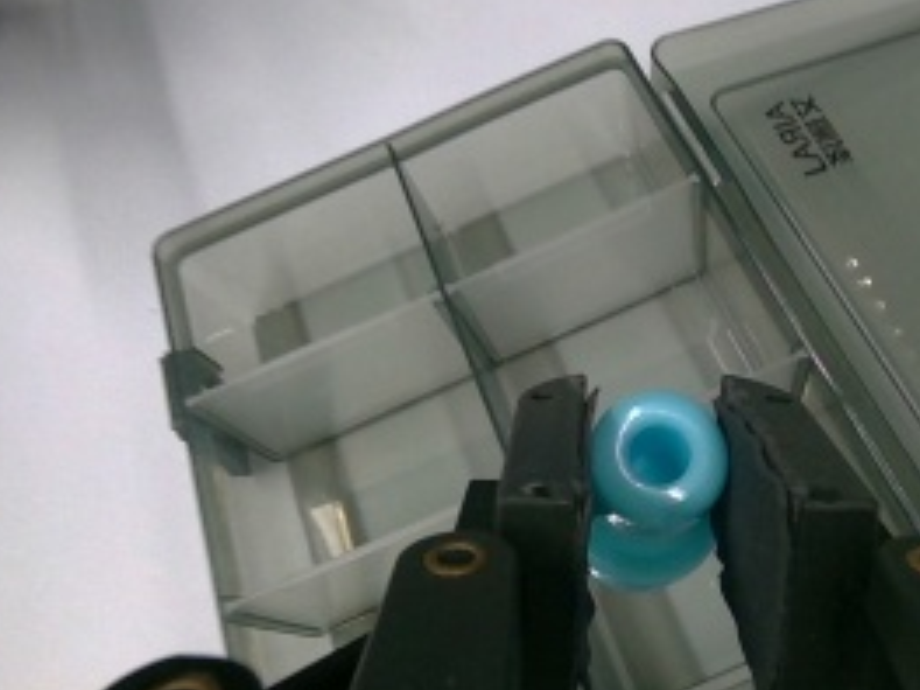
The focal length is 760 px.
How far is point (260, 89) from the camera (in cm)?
26.5
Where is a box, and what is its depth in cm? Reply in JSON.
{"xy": [414, 345], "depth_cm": 18.4}
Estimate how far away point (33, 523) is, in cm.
21.2
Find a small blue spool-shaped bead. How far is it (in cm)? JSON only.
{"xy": [652, 488], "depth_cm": 9.4}
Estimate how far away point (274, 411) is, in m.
0.184
